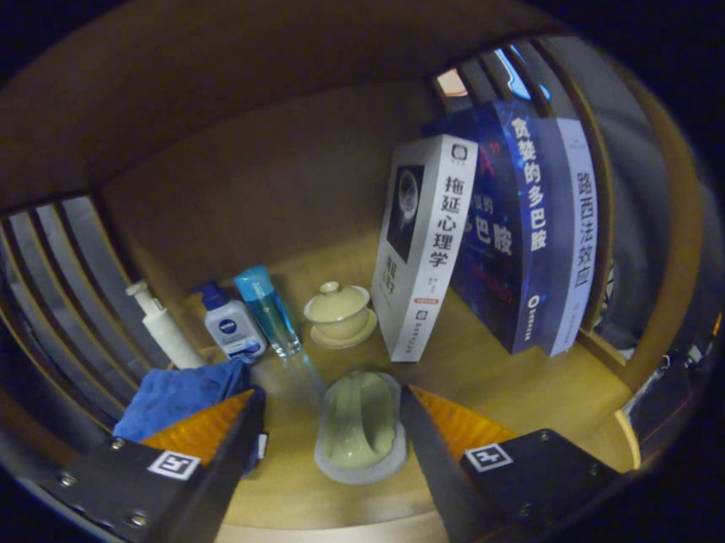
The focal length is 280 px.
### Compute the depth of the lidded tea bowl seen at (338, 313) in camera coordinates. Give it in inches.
12.1 in.

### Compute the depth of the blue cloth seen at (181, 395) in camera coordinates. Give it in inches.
8.3 in.

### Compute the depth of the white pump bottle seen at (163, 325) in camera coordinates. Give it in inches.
11.2 in.

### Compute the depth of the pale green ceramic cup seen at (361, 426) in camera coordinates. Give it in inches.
6.6 in.

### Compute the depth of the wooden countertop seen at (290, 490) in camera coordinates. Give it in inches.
6.0 in.

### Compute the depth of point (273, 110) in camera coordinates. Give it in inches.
11.5 in.

